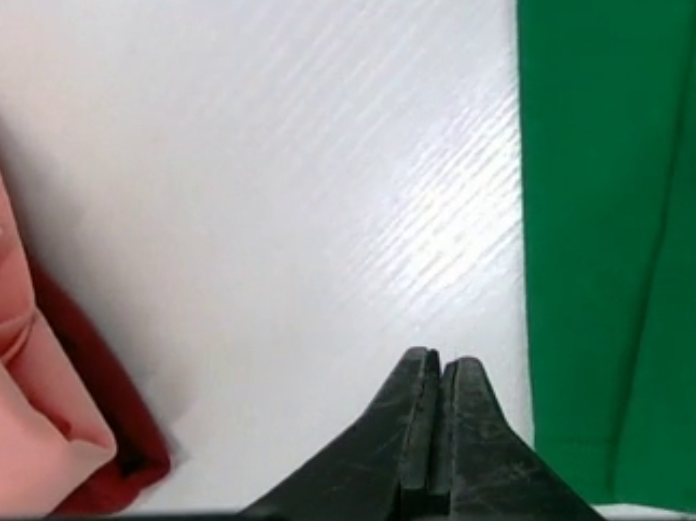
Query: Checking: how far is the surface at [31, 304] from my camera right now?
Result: 27.8cm
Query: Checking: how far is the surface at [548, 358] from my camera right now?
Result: 24.9cm
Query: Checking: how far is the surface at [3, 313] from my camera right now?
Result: 27.4cm
